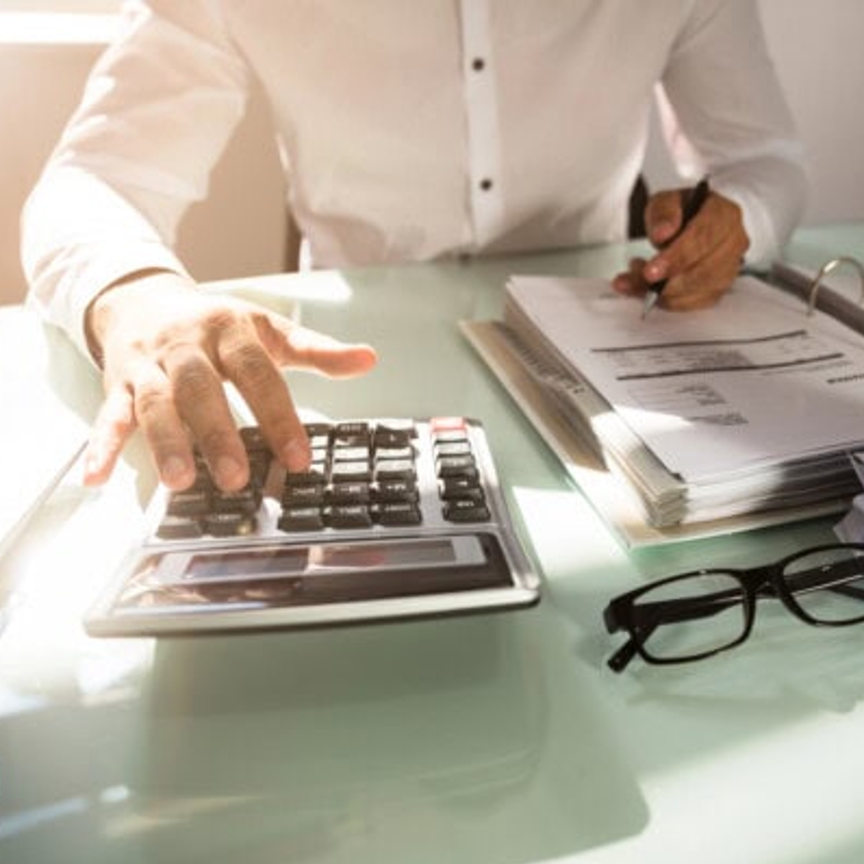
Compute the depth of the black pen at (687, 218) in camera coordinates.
79.0 cm.
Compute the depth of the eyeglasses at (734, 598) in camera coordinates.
46.8 cm.
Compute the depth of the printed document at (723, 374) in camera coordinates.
61.9 cm.
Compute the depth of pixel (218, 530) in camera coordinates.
46.8 cm.
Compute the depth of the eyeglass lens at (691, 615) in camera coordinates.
46.0 cm.
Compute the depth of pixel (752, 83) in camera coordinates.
104.1 cm.
